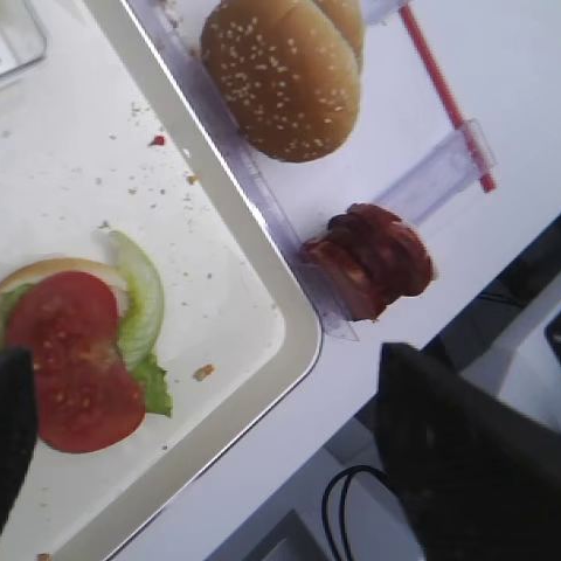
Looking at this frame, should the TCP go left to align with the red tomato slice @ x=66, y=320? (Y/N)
Y
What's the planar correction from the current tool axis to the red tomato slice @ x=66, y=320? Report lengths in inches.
left by 2.5 in, down by 2.3 in
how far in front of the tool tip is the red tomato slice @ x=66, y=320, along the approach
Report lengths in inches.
5.4 in
